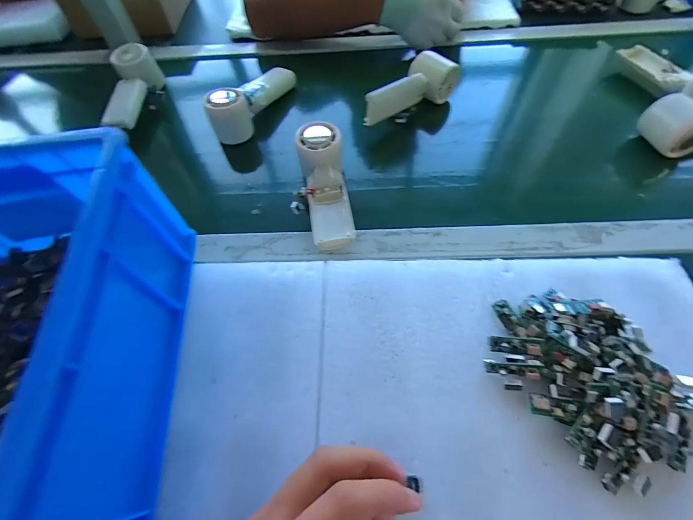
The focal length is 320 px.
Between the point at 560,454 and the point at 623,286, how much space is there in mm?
163

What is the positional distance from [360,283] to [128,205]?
19.0 centimetres

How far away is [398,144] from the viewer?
0.537 m

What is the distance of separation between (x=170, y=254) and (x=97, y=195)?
0.091 meters

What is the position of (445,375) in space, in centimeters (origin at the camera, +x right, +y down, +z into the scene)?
(7.8, 9.1, 25.5)

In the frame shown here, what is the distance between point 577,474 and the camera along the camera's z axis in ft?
0.720

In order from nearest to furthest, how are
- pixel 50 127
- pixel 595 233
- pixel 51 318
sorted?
pixel 51 318 < pixel 595 233 < pixel 50 127

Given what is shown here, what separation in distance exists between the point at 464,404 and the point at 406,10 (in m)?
0.555

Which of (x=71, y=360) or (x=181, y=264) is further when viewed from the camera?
(x=181, y=264)

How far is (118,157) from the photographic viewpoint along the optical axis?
0.761 feet

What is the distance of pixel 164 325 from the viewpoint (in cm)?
26.6

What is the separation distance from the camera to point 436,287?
11.54 inches

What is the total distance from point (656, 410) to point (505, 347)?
95 mm

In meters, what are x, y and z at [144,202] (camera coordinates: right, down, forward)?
(-0.161, -0.046, 0.258)

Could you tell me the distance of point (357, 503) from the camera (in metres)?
0.160

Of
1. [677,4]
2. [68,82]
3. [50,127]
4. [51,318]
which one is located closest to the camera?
[51,318]

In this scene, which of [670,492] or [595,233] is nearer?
[670,492]

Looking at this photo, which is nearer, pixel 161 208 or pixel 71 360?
pixel 71 360

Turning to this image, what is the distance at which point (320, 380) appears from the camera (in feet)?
0.846

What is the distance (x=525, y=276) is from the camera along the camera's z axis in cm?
29.9

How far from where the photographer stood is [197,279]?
311 millimetres

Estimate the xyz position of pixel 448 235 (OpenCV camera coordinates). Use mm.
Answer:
(114, -27, 361)

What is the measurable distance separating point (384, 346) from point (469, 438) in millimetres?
87
